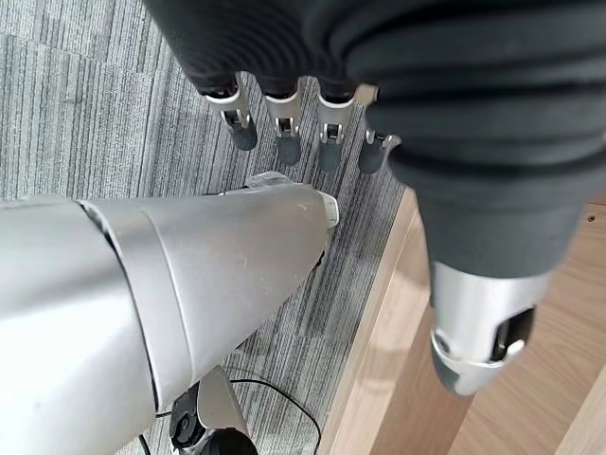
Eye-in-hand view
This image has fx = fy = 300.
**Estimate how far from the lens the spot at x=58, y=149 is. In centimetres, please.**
It's roughly 51.1 cm from the lens.

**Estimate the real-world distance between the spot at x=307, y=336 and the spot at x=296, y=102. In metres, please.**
Around 0.622 m.

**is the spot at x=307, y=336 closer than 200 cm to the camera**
Yes.

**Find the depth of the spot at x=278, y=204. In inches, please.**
The spot at x=278, y=204 sits about 6.9 in away.

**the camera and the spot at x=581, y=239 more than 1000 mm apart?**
No.

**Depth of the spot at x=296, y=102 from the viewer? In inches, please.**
It's roughly 5.4 in from the lens.

